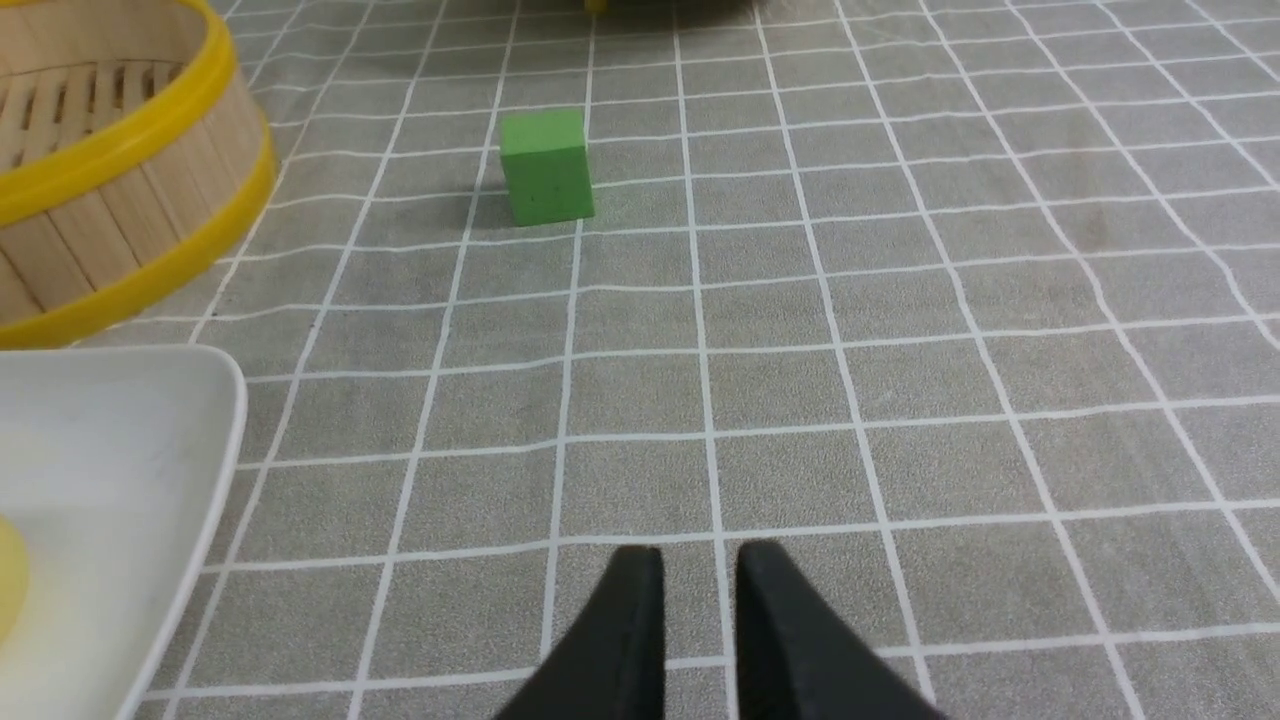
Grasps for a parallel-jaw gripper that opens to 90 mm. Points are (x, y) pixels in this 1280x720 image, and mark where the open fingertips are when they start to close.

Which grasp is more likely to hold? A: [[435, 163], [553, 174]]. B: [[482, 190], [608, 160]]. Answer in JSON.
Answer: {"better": "B", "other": "finger_hits_object"}

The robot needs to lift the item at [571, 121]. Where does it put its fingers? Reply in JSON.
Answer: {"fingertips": [[487, 191], [615, 178]]}

